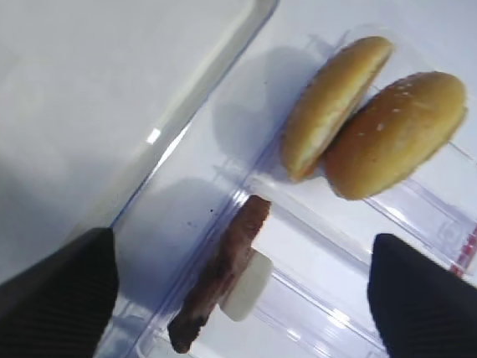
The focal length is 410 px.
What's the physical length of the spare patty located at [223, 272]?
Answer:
Around 8.6 cm long.
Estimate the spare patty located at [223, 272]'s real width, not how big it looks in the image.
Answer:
It's about 1.6 cm across.
